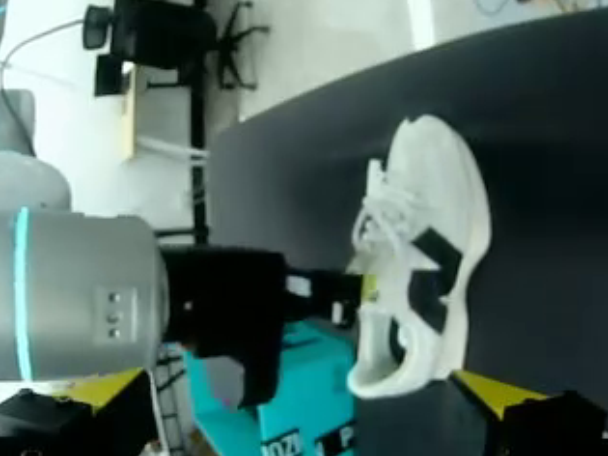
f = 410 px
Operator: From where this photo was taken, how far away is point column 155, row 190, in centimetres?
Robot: 312.9 centimetres.
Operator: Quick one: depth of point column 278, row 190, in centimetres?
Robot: 73.5 centimetres.
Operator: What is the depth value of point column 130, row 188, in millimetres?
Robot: 3012 millimetres.
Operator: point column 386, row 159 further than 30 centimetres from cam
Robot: Yes.
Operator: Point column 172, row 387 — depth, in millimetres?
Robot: 3309 millimetres.
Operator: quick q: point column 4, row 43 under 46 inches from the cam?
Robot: No.
